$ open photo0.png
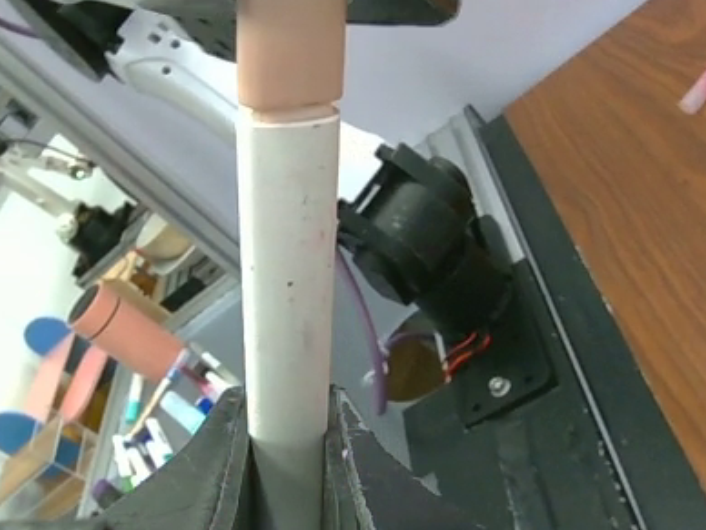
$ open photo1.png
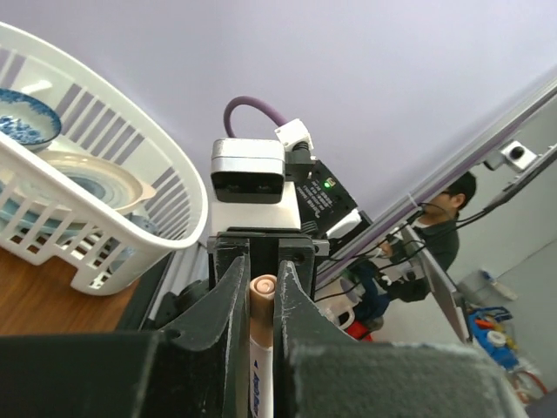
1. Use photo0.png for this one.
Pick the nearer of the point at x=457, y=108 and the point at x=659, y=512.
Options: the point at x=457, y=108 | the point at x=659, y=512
the point at x=659, y=512
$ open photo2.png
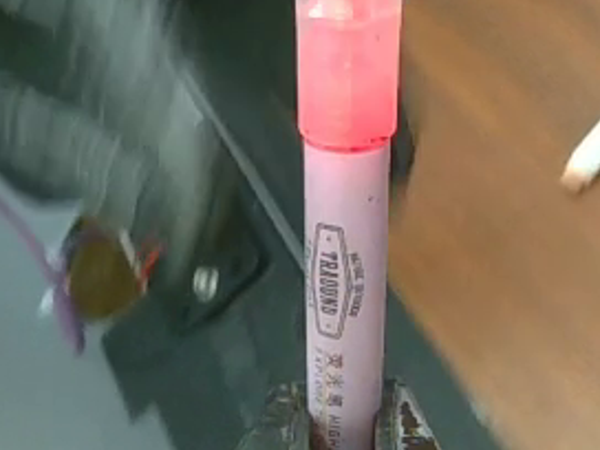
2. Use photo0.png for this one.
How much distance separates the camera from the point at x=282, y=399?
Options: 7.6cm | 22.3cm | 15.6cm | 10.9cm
10.9cm
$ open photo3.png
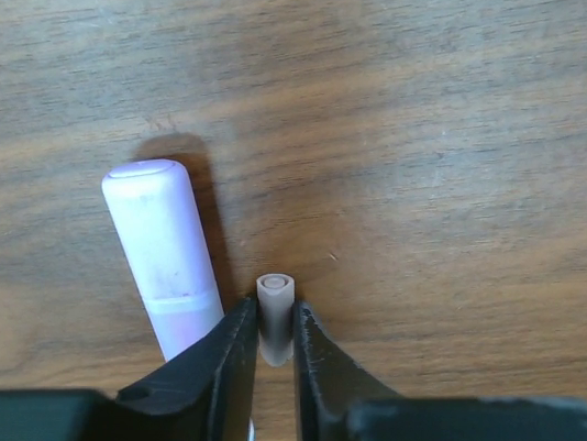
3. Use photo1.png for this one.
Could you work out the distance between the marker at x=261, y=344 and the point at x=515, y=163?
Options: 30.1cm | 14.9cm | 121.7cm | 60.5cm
60.5cm
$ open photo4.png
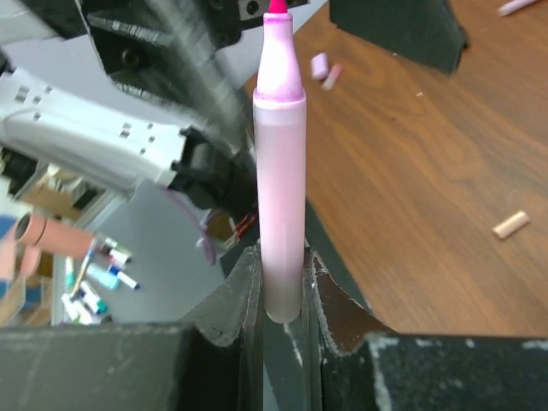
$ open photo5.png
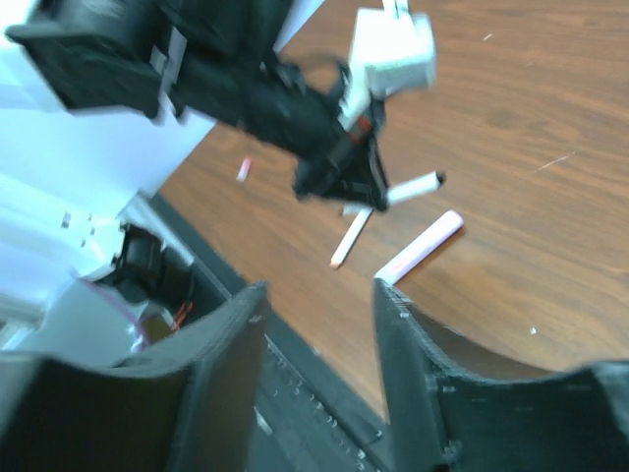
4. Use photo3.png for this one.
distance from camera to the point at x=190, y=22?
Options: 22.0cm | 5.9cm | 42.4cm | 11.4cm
11.4cm
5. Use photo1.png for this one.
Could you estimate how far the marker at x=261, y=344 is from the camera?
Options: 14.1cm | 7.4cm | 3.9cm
14.1cm
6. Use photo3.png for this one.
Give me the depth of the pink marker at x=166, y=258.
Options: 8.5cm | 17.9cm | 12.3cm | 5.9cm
12.3cm
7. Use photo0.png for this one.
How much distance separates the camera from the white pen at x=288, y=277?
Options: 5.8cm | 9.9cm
9.9cm
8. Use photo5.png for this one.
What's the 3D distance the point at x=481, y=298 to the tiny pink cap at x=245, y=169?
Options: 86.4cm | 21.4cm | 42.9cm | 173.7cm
42.9cm
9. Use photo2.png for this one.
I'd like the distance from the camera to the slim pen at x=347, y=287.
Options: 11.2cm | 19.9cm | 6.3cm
11.2cm
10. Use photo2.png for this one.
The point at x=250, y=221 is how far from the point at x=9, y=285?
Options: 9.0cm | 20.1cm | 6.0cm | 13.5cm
20.1cm
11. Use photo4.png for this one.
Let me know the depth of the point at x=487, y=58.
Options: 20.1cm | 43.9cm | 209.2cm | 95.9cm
43.9cm
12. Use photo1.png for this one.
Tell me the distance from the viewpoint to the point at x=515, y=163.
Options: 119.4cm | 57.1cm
57.1cm
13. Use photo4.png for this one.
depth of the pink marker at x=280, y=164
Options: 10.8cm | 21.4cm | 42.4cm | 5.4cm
10.8cm
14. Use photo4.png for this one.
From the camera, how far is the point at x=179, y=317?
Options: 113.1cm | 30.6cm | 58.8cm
58.8cm
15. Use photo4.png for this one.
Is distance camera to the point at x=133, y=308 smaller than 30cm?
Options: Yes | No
No
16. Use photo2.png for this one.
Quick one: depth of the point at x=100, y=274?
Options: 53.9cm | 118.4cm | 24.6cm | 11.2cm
53.9cm
